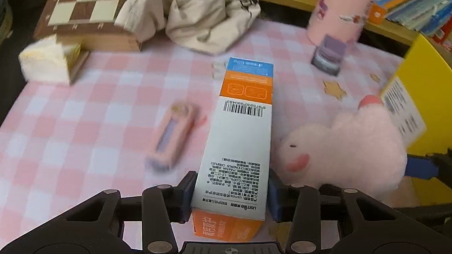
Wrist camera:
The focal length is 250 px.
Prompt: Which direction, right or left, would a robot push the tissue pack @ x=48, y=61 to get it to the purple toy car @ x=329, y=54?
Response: Right

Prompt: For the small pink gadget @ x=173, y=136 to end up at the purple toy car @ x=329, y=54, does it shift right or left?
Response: Right

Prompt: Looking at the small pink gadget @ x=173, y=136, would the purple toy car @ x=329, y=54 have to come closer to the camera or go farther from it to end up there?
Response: Closer

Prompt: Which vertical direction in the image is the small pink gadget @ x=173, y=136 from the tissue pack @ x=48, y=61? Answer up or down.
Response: Down

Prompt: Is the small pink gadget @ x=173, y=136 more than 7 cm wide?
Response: No

